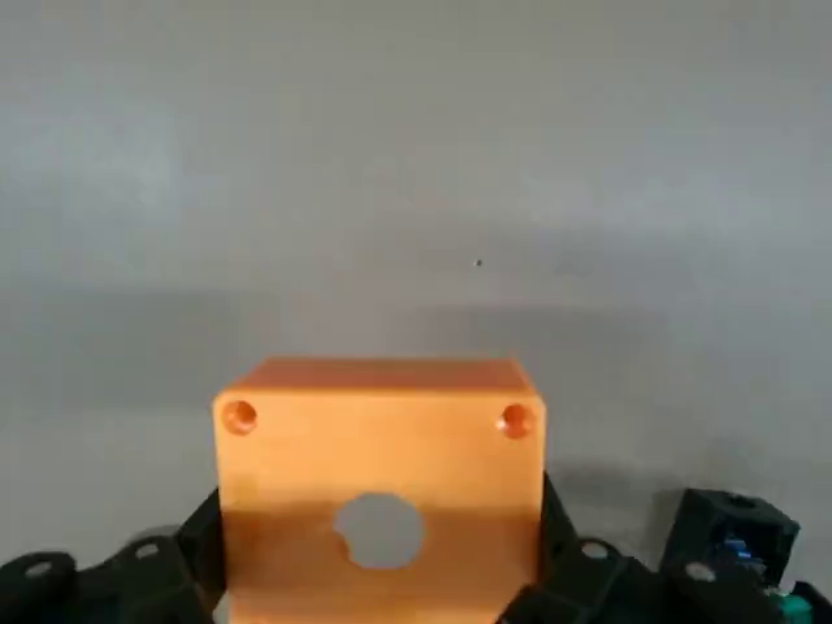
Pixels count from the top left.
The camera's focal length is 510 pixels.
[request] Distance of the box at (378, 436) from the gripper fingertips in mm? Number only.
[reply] 48
